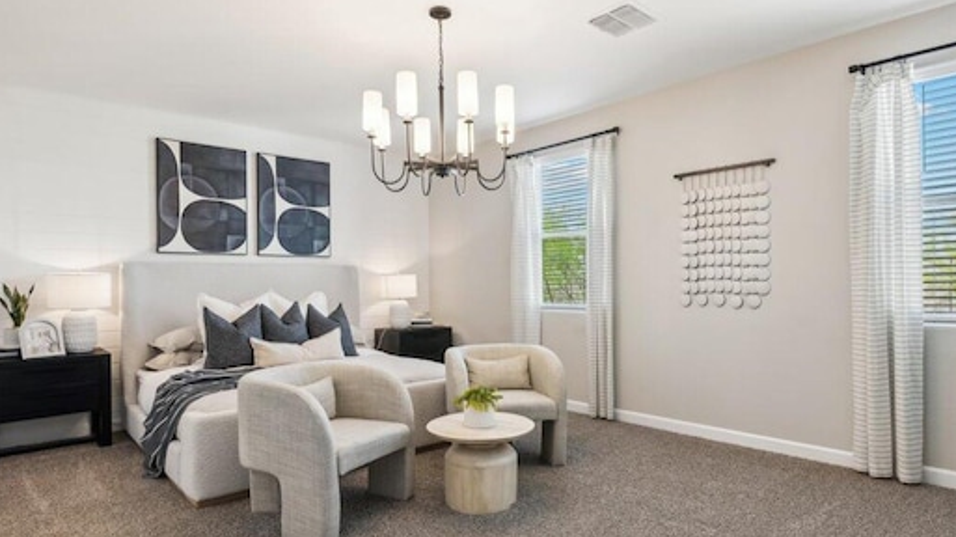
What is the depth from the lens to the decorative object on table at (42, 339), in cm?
409.4
